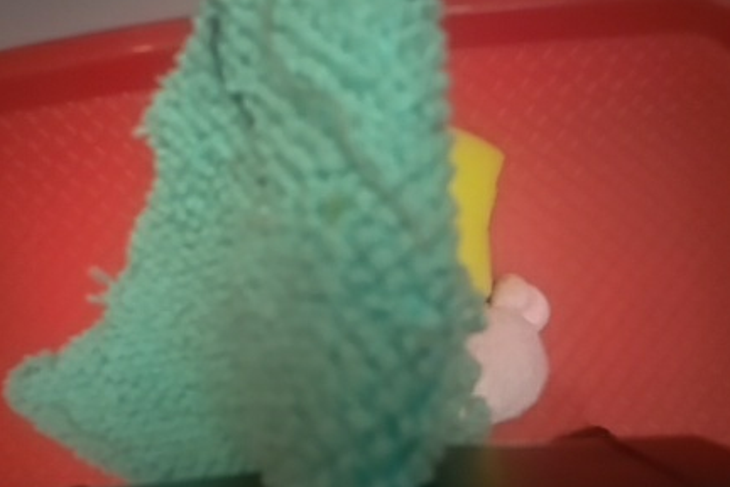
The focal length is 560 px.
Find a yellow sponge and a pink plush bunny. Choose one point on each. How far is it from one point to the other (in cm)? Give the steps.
Yellow sponge: pixel (479, 163), depth ≈ 18.9 cm
Pink plush bunny: pixel (512, 357), depth ≈ 19.1 cm
Offset in the image plane ≈ 6.7 cm
Depth offset = 19.1 - 18.9 = 0.2 cm
Total distance = √(offset in the image plane² + depth offset²) = √(6.7² + 0.2²) = 6.7 cm
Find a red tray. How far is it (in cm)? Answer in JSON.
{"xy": [654, 114], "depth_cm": 22.3}
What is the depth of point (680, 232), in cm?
22.3
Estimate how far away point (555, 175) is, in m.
0.222
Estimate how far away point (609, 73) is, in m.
0.222
